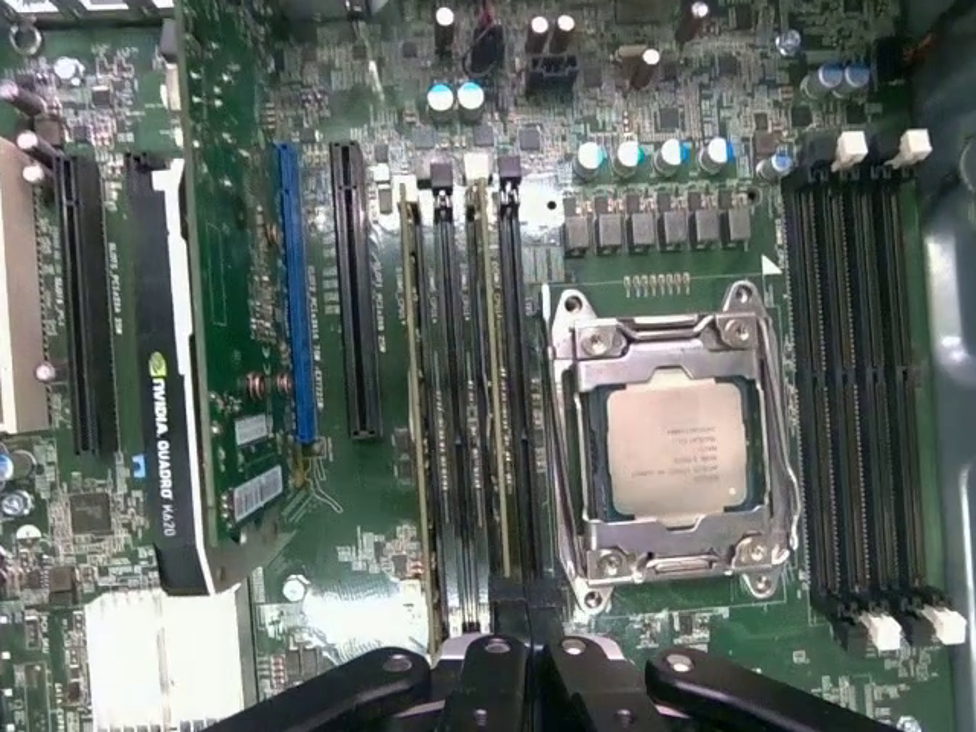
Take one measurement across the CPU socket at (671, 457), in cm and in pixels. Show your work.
Physical span: about 8.2 cm
Edges: (661, 316), (681, 576)
Apparent span = sqrt((681 - 661)^2 + (576 - 316)^2) = 261 px
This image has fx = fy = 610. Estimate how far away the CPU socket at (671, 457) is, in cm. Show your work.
Distance from the camera = focal length * physical span / apparent span = 610 * 8.2 / 261 = 19.2 cm
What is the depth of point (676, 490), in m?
0.19
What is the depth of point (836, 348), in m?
0.19
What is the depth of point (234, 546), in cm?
13.5
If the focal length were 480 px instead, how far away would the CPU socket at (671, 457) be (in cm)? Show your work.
Distance from the camera = focal length * physical span / apparent span = 480 * 8.2 / 261 = 15.1 cm
